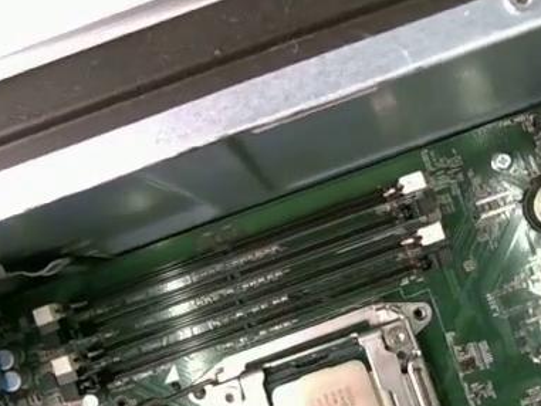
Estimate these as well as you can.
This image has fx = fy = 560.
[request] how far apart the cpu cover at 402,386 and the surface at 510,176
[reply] approx. 9.5 cm
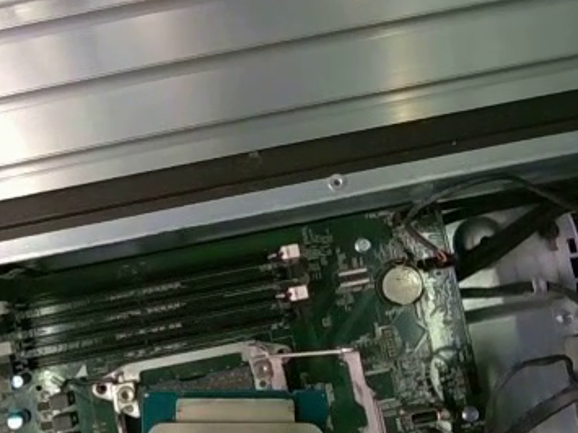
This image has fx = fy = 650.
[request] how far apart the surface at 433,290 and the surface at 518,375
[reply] approx. 6.7 cm
